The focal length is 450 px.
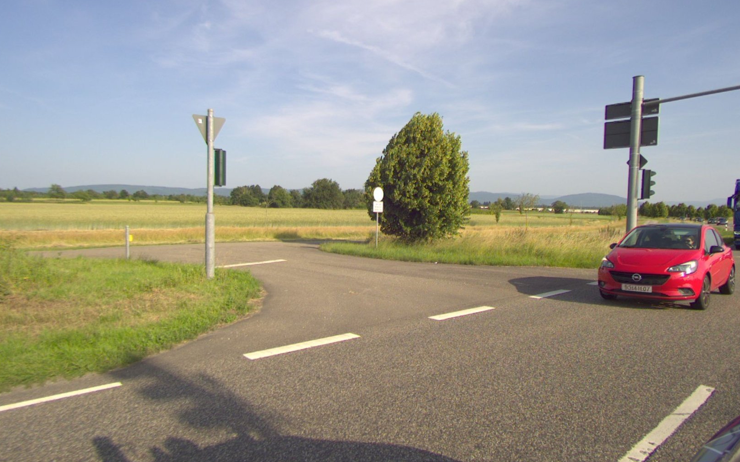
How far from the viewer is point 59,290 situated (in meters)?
8.59

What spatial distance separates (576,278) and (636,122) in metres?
9.74

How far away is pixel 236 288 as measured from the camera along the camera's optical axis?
396 inches

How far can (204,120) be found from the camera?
35.6 feet

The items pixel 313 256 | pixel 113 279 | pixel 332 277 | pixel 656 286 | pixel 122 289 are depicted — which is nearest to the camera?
pixel 656 286

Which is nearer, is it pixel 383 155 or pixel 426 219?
pixel 426 219

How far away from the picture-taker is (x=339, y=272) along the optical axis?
13113 millimetres

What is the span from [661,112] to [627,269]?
41.9 feet

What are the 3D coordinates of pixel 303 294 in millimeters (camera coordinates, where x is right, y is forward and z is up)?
(-1398, 9550, -1290)

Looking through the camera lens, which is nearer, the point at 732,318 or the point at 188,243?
the point at 732,318

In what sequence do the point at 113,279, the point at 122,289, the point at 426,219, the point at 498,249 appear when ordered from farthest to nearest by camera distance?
the point at 426,219, the point at 498,249, the point at 113,279, the point at 122,289

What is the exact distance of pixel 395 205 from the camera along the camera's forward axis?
23752 millimetres

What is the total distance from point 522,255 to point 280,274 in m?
9.04

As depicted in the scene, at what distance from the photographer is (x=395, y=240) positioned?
22682mm

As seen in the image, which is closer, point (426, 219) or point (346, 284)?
point (346, 284)

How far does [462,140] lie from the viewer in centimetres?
2346

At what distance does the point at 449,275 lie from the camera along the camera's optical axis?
12551 mm

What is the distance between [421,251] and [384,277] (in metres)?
6.18

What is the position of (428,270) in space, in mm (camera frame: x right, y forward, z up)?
(1739, 13667, -1127)

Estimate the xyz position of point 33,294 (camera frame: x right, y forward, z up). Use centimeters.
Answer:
(-620, 814, -112)

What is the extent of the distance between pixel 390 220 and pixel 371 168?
8.91 ft

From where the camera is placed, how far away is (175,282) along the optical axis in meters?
10.0

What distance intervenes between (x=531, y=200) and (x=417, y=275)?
4470 centimetres
